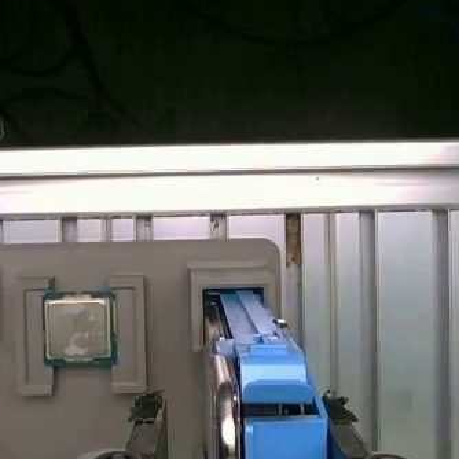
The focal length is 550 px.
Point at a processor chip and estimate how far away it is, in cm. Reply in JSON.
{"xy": [79, 329], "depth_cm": 27.0}
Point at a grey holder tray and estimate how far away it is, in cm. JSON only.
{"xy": [172, 282], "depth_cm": 28.2}
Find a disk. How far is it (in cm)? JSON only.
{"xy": [278, 417], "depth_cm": 13.0}
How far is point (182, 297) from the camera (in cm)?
28.1
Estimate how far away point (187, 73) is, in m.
1.130
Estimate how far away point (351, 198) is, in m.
0.292
